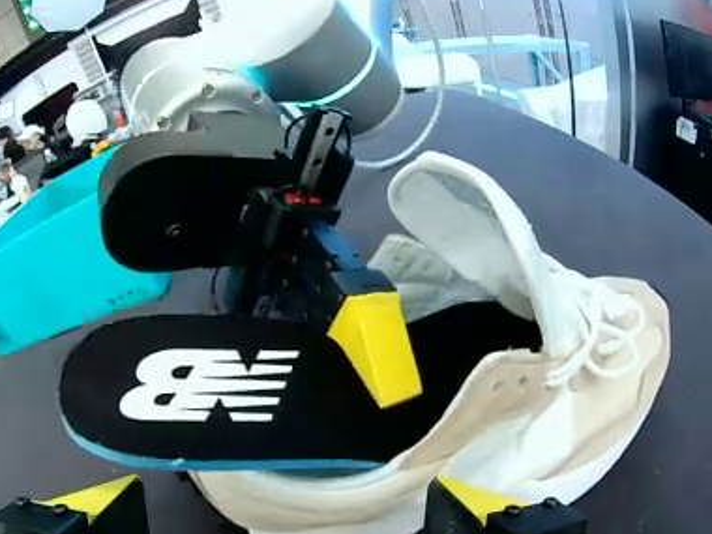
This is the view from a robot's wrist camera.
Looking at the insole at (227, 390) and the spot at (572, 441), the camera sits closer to the insole at (227, 390).
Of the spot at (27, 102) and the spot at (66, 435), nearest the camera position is the spot at (66, 435).
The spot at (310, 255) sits 164mm from the camera.
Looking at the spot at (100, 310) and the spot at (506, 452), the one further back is the spot at (100, 310).
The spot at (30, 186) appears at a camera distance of 1778mm.
